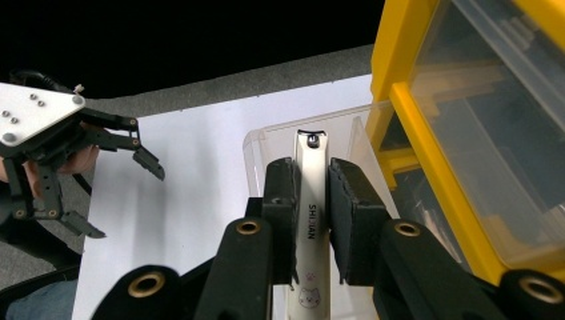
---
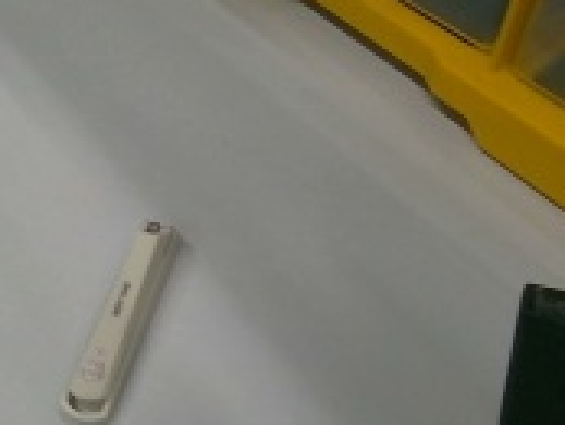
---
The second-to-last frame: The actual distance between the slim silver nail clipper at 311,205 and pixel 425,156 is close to 11 cm.
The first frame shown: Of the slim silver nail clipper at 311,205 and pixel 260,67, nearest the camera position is the slim silver nail clipper at 311,205.
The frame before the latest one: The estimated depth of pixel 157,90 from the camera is 116 cm.
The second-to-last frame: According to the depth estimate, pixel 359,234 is 7 cm from the camera.
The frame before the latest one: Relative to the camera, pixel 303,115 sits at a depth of 45 cm.
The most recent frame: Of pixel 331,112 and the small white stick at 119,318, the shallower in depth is the small white stick at 119,318.
